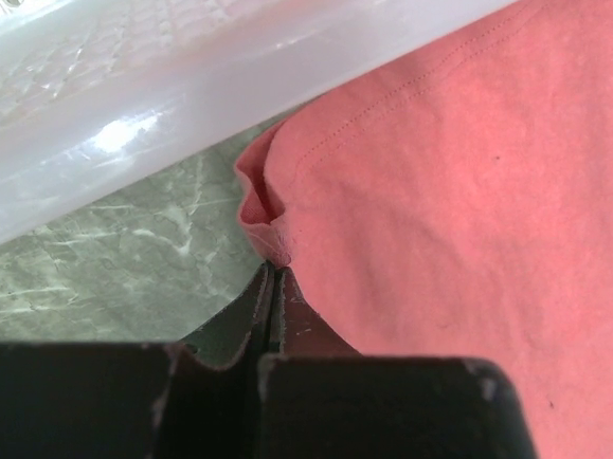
Where along the depth axis is the spot at x=489, y=285, counting from the camera?

22.4 cm

Determine whether the spot at x=289, y=15 is positioned at a distance of less than 5 cm from the camera. Reply YES or NO.

NO

please estimate depth for the spot at x=576, y=131

19.9 cm

What is the true 3D distance from the spot at x=489, y=285 to the spot at x=610, y=225?

7.4 cm

distance the spot at x=287, y=317 and the spot at x=289, y=15

6.2 cm

